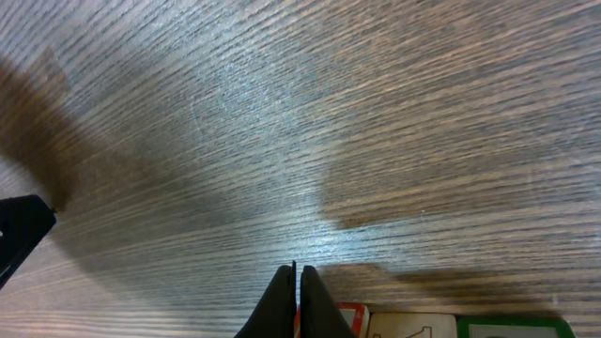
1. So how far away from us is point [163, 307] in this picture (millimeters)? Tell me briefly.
From the lens, point [163, 307] is about 173mm away.
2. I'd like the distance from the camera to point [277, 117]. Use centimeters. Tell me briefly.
In camera coordinates, point [277, 117] has a depth of 9.5cm.
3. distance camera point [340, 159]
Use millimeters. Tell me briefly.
The z-distance from the camera to point [340, 159] is 93mm.
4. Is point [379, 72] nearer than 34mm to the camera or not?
no
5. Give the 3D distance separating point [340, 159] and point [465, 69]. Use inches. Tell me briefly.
From point [340, 159] to point [465, 69] it is 1.6in.
